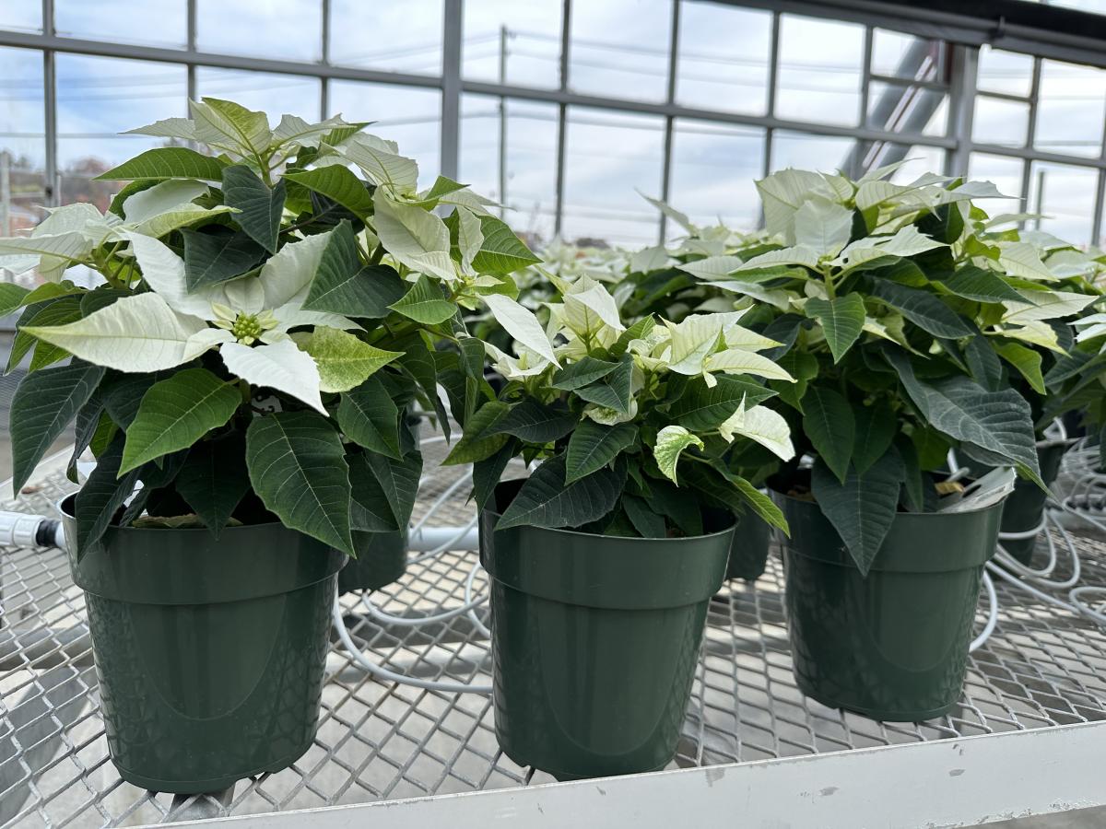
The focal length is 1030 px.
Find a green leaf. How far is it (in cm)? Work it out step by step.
Pixel: (974, 414)
Edge pixels: (885, 353), (1036, 454)
Apparent span = sqrt((1036 - 885)^2 + (454 - 353)^2) = 182 px
True span: about 12.0 cm
Distance from the camera = focal length * true span / apparent span = 1030 * 12.0 / 182 = 67.9 cm
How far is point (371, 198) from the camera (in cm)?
58.4
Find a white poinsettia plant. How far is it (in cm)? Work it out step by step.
Pixel: (625, 416)
Edge pixels: (469, 416), (781, 416)
Apparent span = 781 - 469 = 312 px
True span: about 18.4 cm
Distance from the camera = focal length * true span / apparent span = 1030 * 18.4 / 312 = 60.7 cm
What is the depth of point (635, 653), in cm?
59.9
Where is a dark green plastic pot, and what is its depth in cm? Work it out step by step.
Pixel: (206, 648)
Edge pixels: (195, 530), (217, 788)
Apparent span = sqrt((217 - 195)^2 + (788 - 530)^2) = 259 px
True span: about 14.7 cm
Distance from the camera = focal length * true span / apparent span = 1030 * 14.7 / 259 = 58.5 cm
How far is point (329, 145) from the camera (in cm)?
59.1
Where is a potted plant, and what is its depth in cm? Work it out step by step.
Pixel: (892, 420)
Edge pixels: (888, 168), (888, 717)
Apparent span = 717 - 168 = 549 px
True span: about 37.9 cm
Distance from the camera = focal length * true span / apparent span = 1030 * 37.9 / 549 = 71.1 cm
